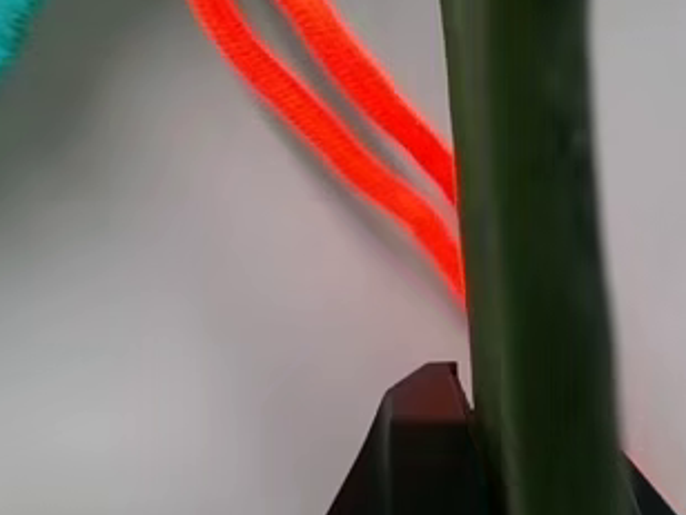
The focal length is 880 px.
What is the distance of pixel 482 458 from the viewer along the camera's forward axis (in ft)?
0.24

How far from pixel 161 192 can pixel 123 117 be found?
1.0 centimetres

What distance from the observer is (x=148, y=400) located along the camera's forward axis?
0.366ft

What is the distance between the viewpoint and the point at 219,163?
11.6 cm

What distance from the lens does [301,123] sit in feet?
0.38

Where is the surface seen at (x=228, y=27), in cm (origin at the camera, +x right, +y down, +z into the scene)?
(-1.3, -2.7, 10.7)

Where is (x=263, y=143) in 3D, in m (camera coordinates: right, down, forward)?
(-0.010, -0.015, 0.117)

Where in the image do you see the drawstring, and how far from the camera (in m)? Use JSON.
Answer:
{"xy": [308, 10], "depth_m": 0.100}

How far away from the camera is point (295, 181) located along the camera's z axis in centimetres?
11.7

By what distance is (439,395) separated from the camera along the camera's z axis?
0.265 ft

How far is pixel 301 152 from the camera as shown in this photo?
0.12 metres

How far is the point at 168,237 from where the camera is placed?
0.11m
